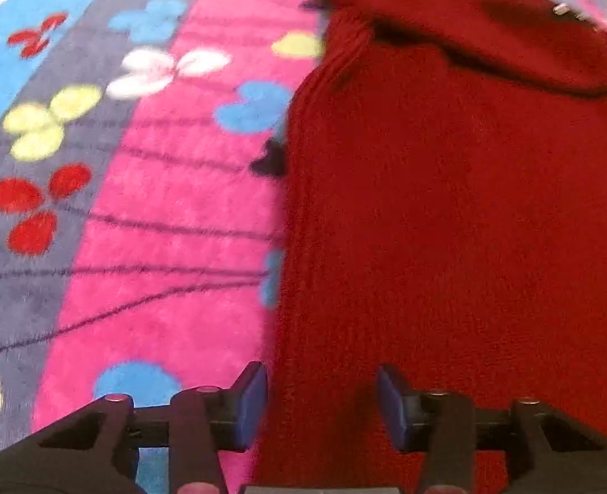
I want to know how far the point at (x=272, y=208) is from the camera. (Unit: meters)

approximately 0.220 m

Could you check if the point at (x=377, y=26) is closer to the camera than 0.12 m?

no

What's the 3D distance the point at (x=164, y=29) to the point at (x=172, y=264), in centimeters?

approximately 19.7 cm

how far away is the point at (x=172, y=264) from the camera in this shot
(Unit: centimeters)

approximately 19.4 cm

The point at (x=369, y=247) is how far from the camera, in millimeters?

approximately 184 mm

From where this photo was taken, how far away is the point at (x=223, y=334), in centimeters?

approximately 18.5 cm

